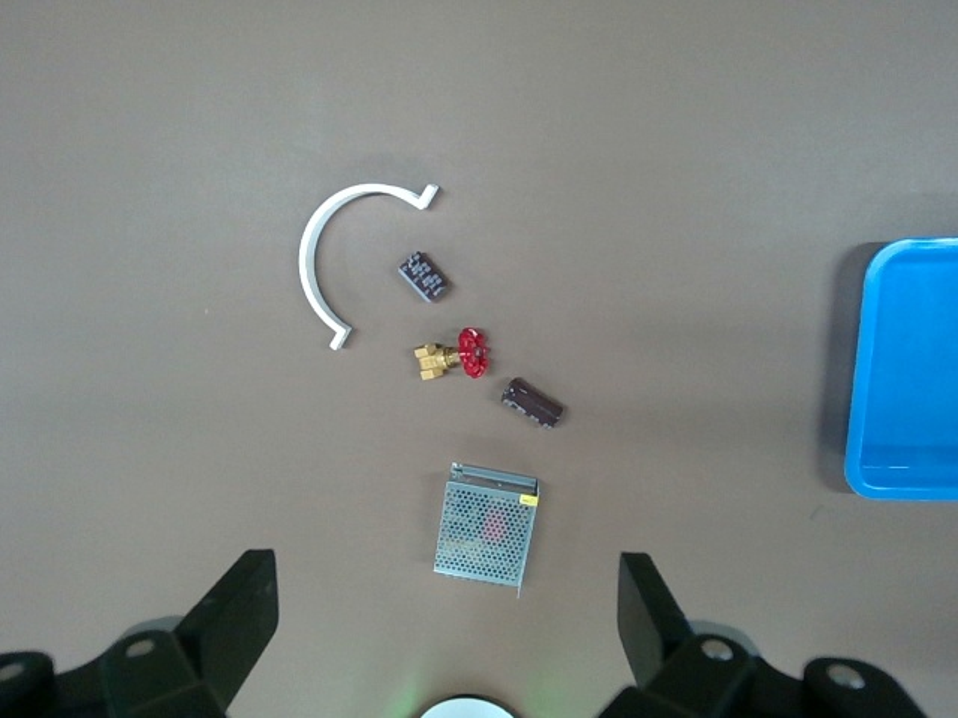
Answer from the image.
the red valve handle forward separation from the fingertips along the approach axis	17 inches
